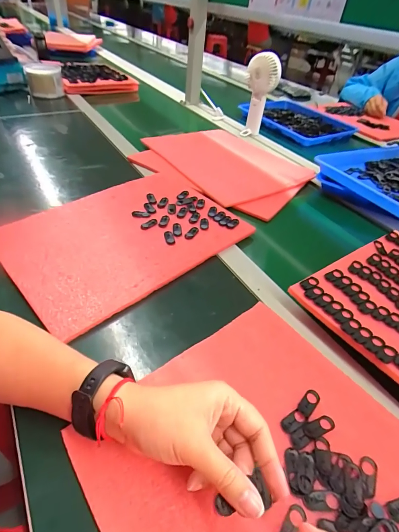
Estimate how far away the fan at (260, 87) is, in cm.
86.3
